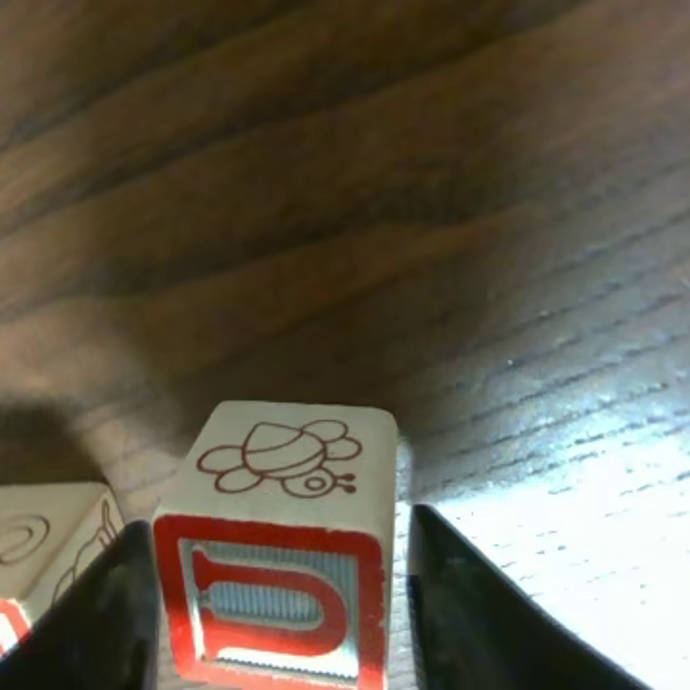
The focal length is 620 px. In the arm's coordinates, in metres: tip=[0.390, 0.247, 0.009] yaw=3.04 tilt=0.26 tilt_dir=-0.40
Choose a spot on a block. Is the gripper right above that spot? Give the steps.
Block: pixel (275, 518)
Spot straight below the gripper: (264, 570)
Offset right in the image ≈ 0.004 m
Offset up in the image ≈ 0.019 m
Image right, in the arm's axes = (cos(yaw), sin(yaw)) = (cos(3.04), sin(3.04)) = (-0.995, 0.101)
Image up, in the arm's axes = (-sin(yaw), cos(yaw)) = (-0.101, -0.995)
Move = offset right × image right + offset up × image up = 0.004 × (-0.995, 0.101) + 0.019 × (-0.101, -0.995) = (-0.006, -0.019) m
Target = tip + move = (0.390, 0.247) + (-0.006, -0.019) = (0.384, 0.228) m
Distance to move = √((-0.006)² + (-0.019)²) = 0.01992 m
Lined up (within 0.02 m)? 0.01992 < 0.02, so yes
